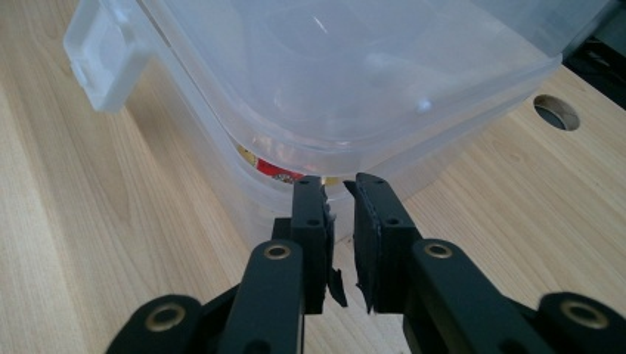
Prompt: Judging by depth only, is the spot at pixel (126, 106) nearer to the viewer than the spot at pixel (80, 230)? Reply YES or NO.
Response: NO.

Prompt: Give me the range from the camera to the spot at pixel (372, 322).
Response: 19.3 cm.

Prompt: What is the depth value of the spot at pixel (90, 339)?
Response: 16.5 cm.

